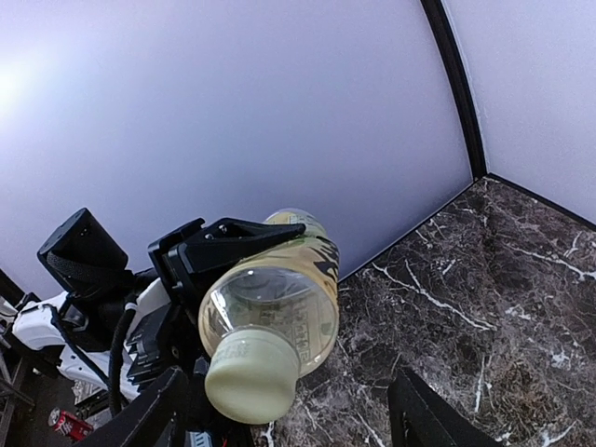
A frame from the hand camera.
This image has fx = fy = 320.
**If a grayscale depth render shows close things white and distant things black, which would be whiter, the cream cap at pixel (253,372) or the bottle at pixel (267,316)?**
the cream cap

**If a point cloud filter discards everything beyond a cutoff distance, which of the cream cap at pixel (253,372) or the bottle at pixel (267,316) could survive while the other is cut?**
the cream cap

